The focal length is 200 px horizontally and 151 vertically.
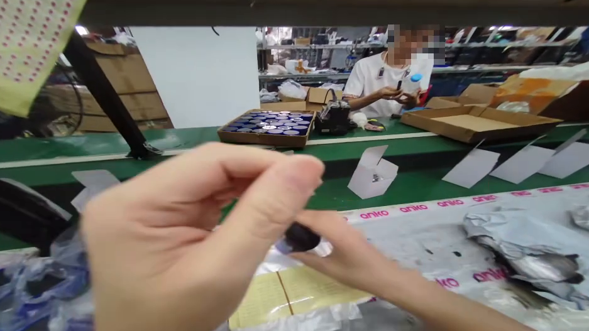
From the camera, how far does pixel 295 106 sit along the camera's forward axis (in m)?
1.95

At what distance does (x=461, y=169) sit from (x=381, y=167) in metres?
0.23

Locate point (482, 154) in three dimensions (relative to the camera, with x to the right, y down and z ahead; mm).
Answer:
(460, -31, 559)

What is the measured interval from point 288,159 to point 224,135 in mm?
706

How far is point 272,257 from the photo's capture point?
307 mm

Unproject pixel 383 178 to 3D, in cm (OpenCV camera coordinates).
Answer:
(20.5, 4.2, 49.1)

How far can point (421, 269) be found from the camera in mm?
325

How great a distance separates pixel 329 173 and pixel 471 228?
494mm

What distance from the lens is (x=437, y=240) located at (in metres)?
0.38

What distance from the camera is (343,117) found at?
830mm

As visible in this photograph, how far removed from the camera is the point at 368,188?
1.549 ft

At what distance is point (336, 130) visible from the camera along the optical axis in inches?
33.60

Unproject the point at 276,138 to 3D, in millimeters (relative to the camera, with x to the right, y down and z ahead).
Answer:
(-65, -120, 690)

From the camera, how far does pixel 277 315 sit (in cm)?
23.0

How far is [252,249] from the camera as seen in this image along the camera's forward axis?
0.06 meters
